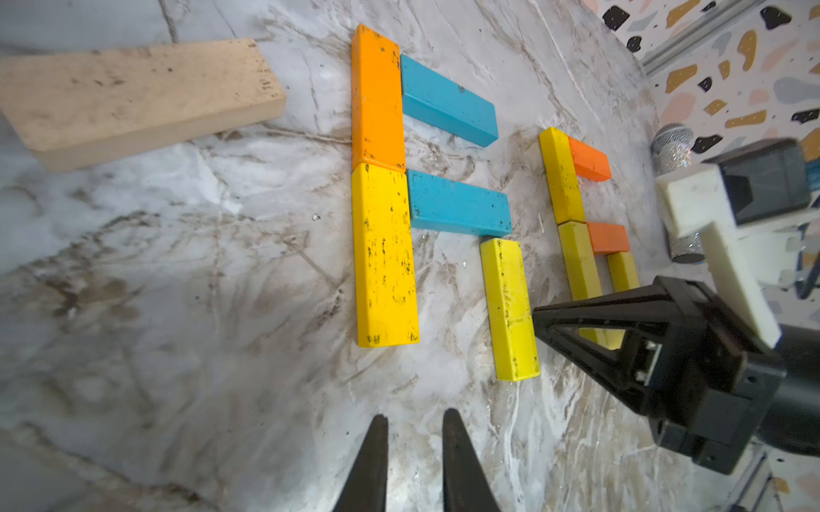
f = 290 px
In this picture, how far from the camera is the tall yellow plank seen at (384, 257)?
About 147mm.
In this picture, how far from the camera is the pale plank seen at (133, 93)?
About 105mm.
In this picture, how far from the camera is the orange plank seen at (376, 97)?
About 168mm.
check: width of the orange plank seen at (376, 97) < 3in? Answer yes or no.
yes
